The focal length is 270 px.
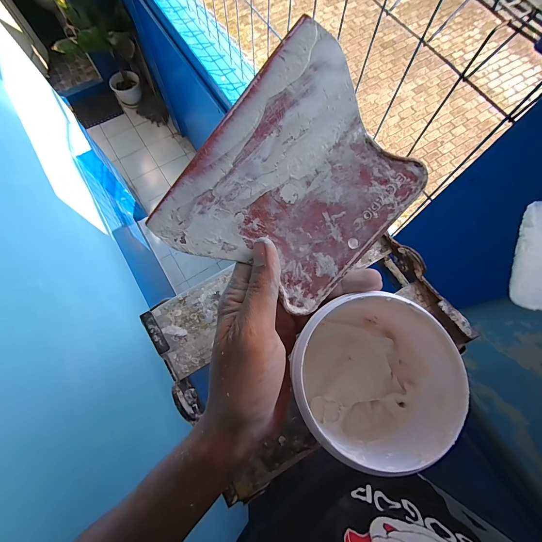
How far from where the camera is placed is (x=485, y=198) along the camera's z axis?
438 millimetres

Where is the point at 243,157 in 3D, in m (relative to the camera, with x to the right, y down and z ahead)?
(-0.018, -0.076, 0.185)

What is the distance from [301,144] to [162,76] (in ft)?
8.66

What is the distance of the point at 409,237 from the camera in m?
0.58

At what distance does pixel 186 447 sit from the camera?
17.8cm

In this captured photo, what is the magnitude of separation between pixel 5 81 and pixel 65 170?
0.41m

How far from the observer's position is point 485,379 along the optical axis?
2.390 feet

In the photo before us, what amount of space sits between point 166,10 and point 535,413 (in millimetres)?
2080

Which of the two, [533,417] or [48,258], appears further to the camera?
[48,258]

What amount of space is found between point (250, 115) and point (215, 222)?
2.90 inches

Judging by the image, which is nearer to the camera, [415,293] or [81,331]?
[415,293]

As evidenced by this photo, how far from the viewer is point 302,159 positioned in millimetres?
182

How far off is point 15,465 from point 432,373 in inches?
28.25

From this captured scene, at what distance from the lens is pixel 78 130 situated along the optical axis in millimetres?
1663

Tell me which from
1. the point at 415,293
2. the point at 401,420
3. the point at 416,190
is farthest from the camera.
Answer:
the point at 415,293

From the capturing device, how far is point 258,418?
0.542 ft

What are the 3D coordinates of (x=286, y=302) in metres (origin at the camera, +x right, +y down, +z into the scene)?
(0.011, 0.023, 0.198)

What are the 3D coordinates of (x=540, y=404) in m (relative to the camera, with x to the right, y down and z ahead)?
(0.609, 0.302, 0.621)

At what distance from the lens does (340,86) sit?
0.572ft

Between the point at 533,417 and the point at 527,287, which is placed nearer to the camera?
the point at 527,287

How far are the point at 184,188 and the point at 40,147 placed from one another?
167.2 cm

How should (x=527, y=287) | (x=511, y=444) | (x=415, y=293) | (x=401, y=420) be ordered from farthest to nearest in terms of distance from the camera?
(x=511, y=444) → (x=415, y=293) → (x=401, y=420) → (x=527, y=287)

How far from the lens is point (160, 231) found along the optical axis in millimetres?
195
